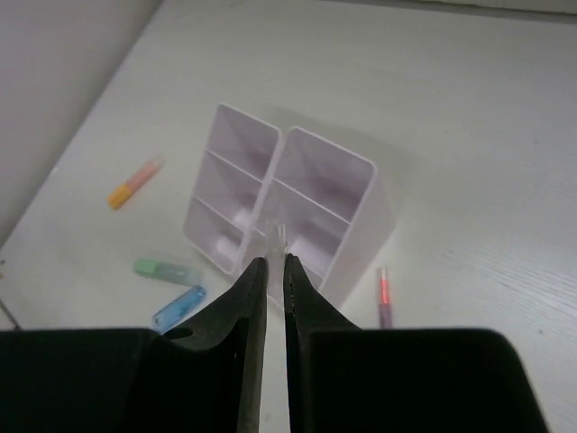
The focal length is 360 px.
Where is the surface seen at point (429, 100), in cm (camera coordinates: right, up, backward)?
(16.6, 14.1, -42.0)

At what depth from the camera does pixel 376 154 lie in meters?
0.426

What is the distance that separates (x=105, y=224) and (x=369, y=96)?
454 mm

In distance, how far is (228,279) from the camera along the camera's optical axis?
452 millimetres

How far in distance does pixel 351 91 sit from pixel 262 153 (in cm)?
15.9

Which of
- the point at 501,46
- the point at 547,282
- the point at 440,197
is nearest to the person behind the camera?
the point at 547,282

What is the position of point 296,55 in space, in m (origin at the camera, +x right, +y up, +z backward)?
(0.009, 0.246, -0.532)

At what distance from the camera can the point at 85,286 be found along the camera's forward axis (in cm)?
55.3

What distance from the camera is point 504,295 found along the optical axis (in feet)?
1.071

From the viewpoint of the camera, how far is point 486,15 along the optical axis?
0.429m

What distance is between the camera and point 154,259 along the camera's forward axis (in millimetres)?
513

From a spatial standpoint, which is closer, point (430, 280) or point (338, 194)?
point (430, 280)

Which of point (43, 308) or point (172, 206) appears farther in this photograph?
point (43, 308)

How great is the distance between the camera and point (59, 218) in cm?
63.6

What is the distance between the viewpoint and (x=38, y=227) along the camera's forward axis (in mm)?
653

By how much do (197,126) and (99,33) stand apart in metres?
0.343

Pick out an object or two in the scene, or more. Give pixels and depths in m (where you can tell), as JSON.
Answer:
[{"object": "organizer", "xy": [329, 149], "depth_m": 0.306}, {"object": "green marker", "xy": [167, 270], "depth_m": 0.481}, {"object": "small clear cap", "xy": [276, 236]}]

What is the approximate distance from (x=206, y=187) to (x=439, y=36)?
1.135 ft
